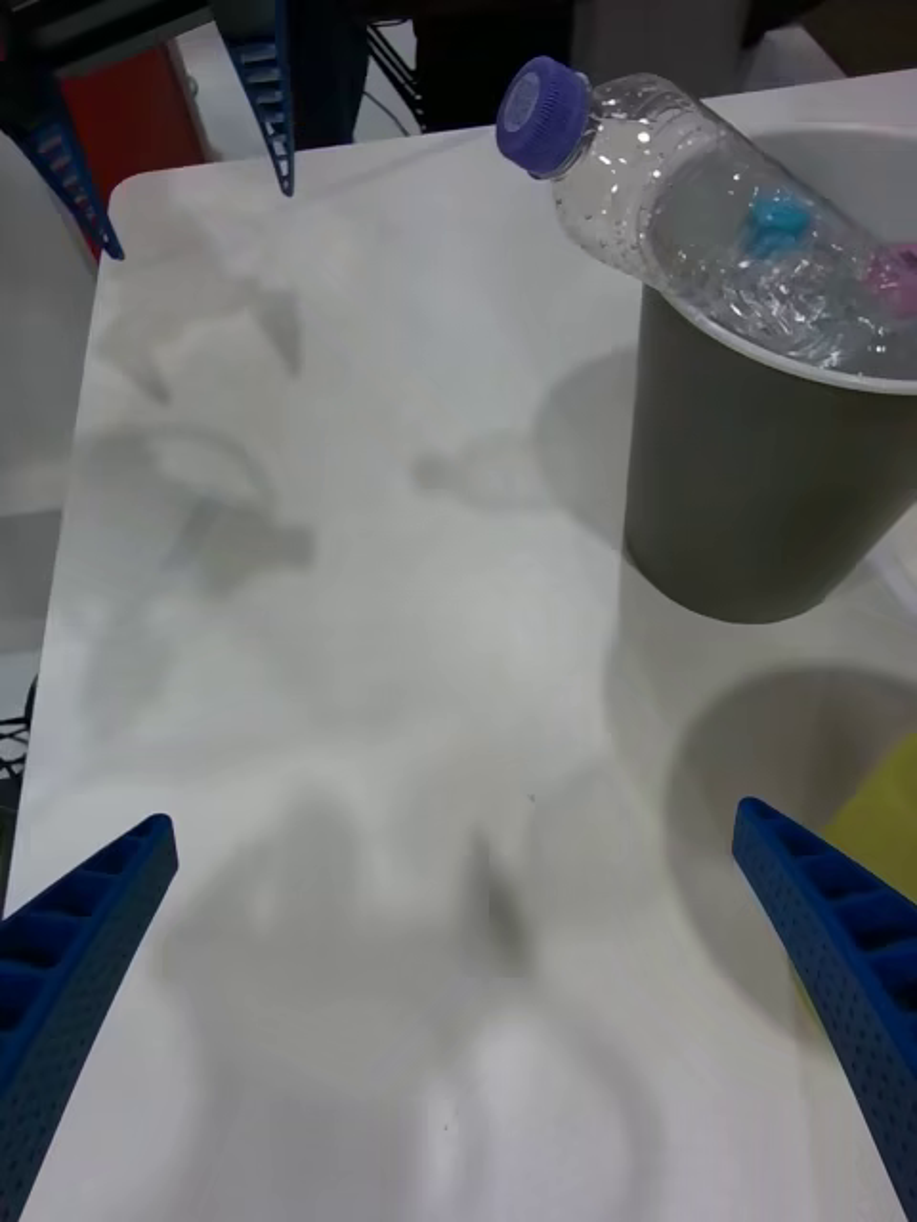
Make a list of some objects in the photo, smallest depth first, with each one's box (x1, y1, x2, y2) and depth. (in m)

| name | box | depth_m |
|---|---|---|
| clear plastic bottle | [497, 57, 917, 376] | 0.269 |
| gray trash bin | [625, 126, 917, 622] | 0.375 |

